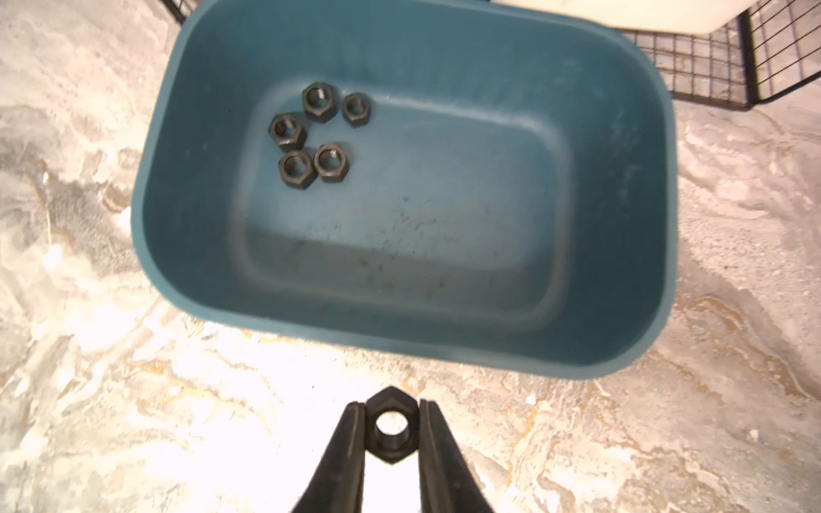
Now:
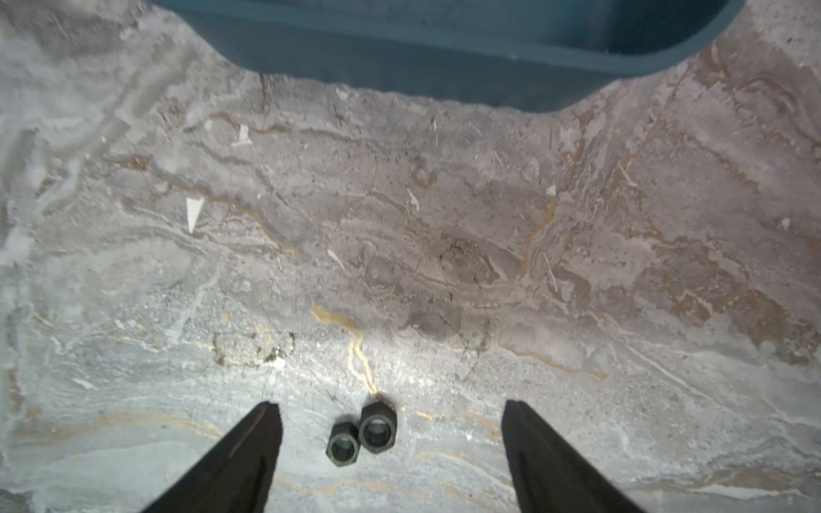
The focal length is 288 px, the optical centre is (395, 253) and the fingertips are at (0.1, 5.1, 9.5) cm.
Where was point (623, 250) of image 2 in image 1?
[603, 460]
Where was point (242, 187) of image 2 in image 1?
[248, 392]
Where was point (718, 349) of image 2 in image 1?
out of view
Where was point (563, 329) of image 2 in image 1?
out of view
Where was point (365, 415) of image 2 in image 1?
out of view
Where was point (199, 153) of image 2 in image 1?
[213, 359]
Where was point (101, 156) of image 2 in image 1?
[124, 360]
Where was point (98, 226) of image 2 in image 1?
[110, 427]
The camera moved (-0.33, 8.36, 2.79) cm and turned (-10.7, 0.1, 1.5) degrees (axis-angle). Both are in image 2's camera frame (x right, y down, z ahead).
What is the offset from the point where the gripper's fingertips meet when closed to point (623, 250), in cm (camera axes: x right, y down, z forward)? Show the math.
In image 1: (603, 460)
Lens distortion: small, but non-square pixels can throw off triangulation
Estimated depth ≈ 17.1 cm
Right of the camera = (x − centre x) × depth ÷ focal length = (623 − 395) × 17.1 ÷ 288 = 13.5 cm
Down from the camera = (y − centre y) × depth ÷ focal length = (250 − 253) × 17.1 ÷ 288 = -0.2 cm
From the fingertips = (right, down, depth) − fingertips = (13.5, -0.2, 17.1) − (0.1, 5.1, 9.5) = (13.4, -5.3, 7.6) cm
If I closed now, would that point be between the fingertips? no
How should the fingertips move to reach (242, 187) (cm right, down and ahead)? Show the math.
In image 1: (248, 392)
Lens distortion: small, but non-square pixels can throw off triangulation
Estimated depth ≈ 16.4 cm
Right of the camera ≈ -8.7 cm
Down from the camera ≈ -3.5 cm
From the fingertips = (right, down, depth) − fingertips = (-8.7, -3.5, 16.4) − (0.1, 5.1, 9.5) = (-8.8, -8.6, 6.9) cm
If I closed now, would that point be between the fingertips? no
